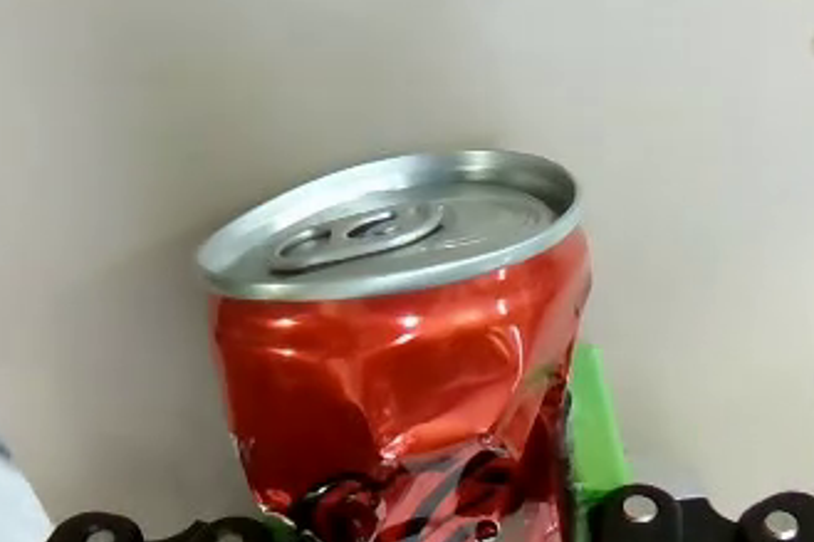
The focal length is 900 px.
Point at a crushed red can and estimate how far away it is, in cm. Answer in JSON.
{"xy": [402, 300], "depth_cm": 10.6}
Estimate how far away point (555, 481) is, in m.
0.112
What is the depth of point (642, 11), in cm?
13.9
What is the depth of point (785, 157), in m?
0.148
